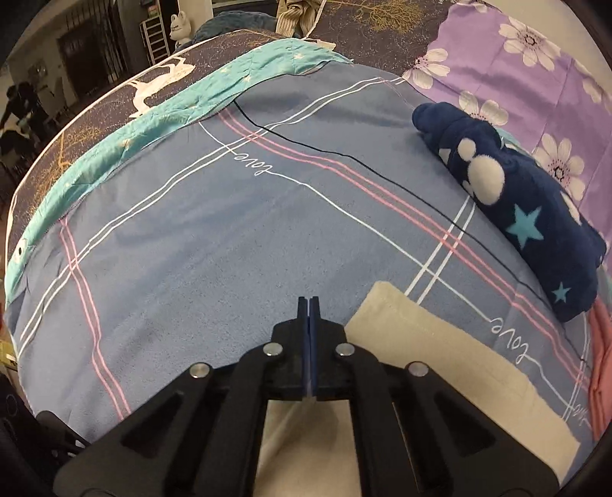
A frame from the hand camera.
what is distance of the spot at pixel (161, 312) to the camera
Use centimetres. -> 16.4 cm
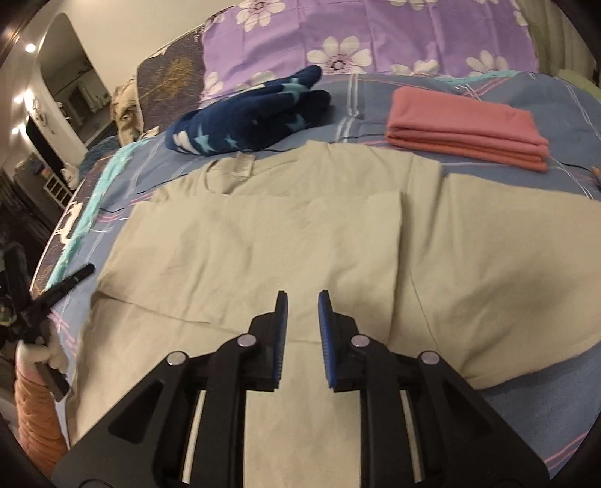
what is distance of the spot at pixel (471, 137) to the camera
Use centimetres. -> 17.3 cm
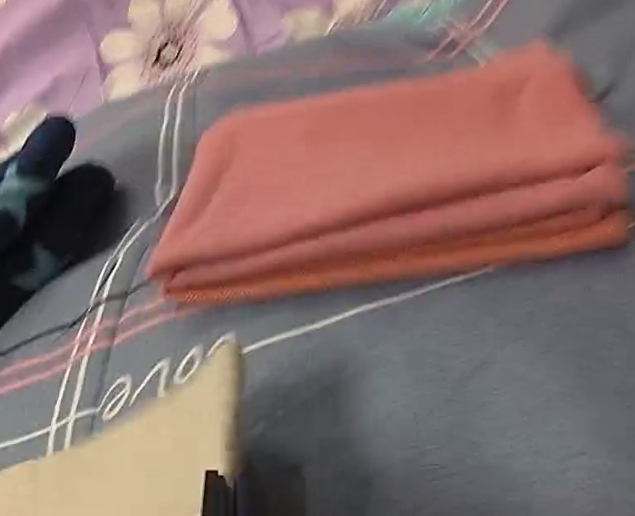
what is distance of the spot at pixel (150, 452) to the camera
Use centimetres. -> 16.5 cm
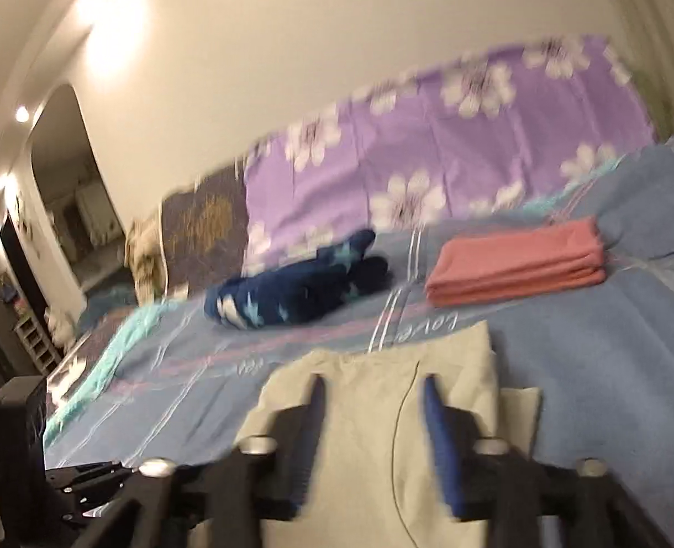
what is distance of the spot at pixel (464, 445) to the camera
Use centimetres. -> 7.6 cm
